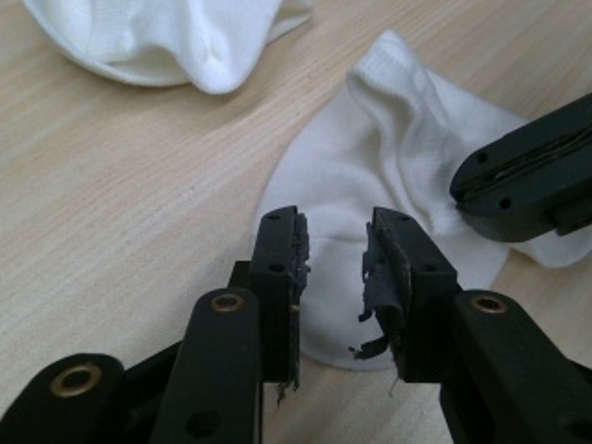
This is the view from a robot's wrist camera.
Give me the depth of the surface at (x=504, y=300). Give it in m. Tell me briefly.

0.070 meters.

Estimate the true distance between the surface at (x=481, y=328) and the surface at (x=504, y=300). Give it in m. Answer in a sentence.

It's about 0.010 meters.

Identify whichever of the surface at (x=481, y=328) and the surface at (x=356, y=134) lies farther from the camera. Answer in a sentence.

The surface at (x=356, y=134) lies farther out.

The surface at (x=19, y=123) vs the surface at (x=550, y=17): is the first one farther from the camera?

No

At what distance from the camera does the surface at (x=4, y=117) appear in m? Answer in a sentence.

The camera is 0.137 meters from the surface at (x=4, y=117).

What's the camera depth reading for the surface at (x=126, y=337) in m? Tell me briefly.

Roughly 0.111 meters.

